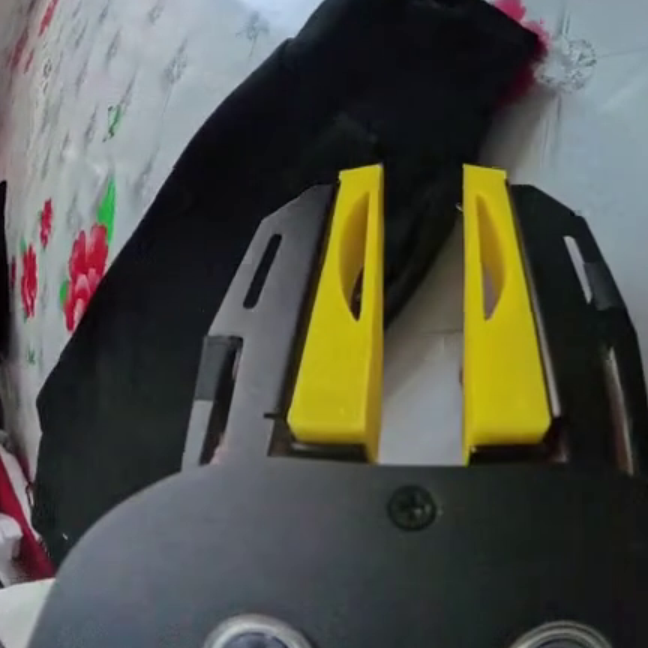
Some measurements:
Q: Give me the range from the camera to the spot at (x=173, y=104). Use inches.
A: Approximately 13.9 in
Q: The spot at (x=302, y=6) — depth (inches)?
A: Approximately 9.4 in
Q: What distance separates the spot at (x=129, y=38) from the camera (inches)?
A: Approximately 17.4 in
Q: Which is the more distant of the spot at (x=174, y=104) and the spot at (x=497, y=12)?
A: The spot at (x=174, y=104)
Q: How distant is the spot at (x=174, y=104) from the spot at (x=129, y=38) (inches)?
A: Approximately 8.6 in
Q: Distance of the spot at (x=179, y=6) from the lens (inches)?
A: Approximately 14.1 in
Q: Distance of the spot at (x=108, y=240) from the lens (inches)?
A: Approximately 17.8 in
